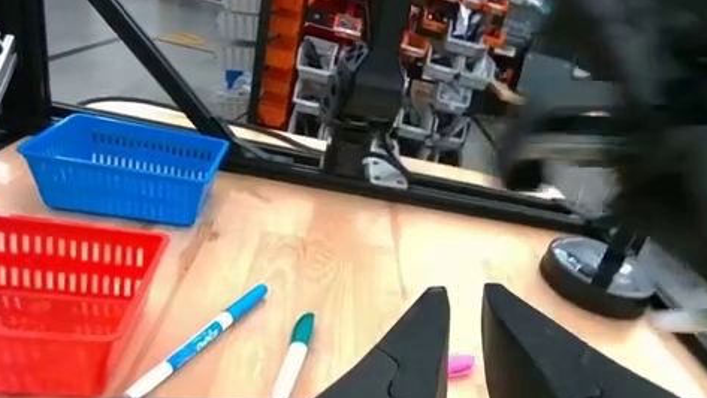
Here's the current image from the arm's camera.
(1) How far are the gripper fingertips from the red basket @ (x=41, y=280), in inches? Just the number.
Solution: 13.8
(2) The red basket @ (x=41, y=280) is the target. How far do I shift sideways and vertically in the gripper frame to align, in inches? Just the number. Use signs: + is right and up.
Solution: [-10.6, -3.9]
